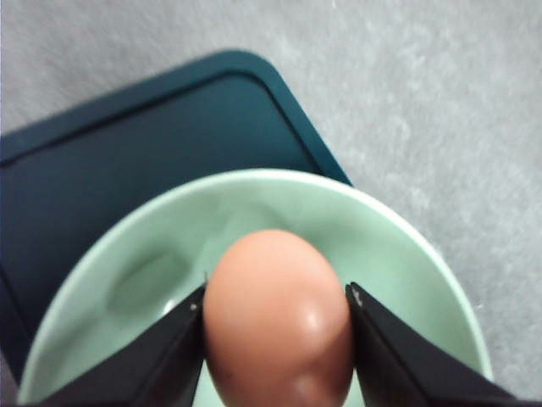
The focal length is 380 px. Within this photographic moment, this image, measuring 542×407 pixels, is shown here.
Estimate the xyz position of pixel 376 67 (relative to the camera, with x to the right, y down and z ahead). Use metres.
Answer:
(0.057, -0.081, 0.232)

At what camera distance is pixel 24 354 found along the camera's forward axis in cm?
15.4

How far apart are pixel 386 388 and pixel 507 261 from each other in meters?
0.153

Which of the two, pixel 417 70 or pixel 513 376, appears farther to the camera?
pixel 417 70

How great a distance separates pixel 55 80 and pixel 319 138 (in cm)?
13.7

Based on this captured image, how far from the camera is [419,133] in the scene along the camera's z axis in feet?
0.732

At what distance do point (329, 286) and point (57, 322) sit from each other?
78mm

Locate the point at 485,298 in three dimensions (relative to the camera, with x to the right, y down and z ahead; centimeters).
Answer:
(10.5, 4.9, 19.9)

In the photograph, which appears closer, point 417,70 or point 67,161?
point 67,161

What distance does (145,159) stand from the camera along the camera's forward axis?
0.188 m

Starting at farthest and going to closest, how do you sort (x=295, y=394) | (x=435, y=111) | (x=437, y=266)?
(x=435, y=111) > (x=437, y=266) > (x=295, y=394)

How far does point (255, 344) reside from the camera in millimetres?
97

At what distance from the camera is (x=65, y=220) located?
0.174 m

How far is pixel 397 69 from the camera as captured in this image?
23.4cm

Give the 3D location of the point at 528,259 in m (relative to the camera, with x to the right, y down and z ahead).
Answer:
(0.134, 0.031, 0.211)

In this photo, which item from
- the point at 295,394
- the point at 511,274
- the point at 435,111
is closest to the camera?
the point at 295,394

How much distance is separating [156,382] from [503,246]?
197mm

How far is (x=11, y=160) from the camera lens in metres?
0.175

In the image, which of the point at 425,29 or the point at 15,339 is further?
the point at 425,29

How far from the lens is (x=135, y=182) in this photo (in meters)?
0.184

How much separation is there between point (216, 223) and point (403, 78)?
154 millimetres

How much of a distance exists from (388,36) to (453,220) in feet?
0.394

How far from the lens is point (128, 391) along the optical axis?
73 millimetres
